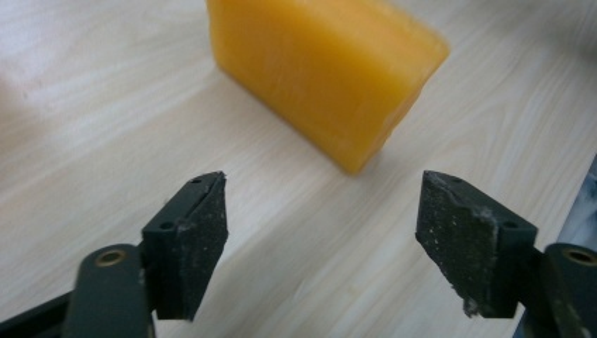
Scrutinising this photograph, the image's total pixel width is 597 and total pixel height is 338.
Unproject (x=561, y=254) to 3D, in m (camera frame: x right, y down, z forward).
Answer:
(0.052, 0.017, 0.060)

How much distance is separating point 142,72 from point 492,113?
0.229 m

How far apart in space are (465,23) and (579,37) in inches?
5.13

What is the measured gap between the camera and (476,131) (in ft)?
0.661

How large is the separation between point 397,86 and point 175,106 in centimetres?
11.5

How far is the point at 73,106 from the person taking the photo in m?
0.153

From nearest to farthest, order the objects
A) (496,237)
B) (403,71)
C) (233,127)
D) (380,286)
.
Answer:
(496,237)
(403,71)
(380,286)
(233,127)

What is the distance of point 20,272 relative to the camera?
0.374 feet

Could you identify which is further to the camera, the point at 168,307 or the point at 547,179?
the point at 547,179

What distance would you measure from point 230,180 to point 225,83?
0.064 m

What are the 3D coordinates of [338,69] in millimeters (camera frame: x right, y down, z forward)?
(17, -41, 127)

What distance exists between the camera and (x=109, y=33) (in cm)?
18.2

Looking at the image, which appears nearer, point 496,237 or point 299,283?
point 496,237

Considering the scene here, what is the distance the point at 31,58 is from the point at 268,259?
0.165m

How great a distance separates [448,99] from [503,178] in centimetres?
6.4

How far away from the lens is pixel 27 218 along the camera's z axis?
123 millimetres

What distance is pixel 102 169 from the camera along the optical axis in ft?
0.459

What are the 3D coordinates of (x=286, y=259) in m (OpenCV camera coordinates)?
(-0.005, 0.040, 0.136)

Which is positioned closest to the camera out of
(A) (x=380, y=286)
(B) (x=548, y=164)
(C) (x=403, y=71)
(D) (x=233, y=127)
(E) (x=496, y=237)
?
(E) (x=496, y=237)

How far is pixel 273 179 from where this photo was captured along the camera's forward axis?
0.155 m

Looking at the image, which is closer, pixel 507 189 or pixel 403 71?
pixel 403 71

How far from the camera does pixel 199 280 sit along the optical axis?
74 millimetres

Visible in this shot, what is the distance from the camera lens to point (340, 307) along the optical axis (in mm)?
130
